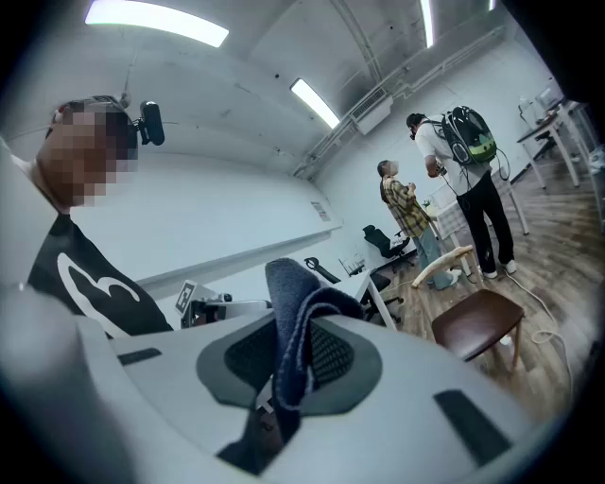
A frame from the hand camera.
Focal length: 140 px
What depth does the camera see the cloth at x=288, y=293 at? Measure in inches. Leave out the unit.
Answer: 3.4
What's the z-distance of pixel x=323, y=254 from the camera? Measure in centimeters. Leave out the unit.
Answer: 249.8
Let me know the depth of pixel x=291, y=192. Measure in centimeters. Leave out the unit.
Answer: 265.8
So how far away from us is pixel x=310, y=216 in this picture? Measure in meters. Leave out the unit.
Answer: 2.628
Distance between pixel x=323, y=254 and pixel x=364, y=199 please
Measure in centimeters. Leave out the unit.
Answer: 171.8
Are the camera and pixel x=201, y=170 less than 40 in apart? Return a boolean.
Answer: False
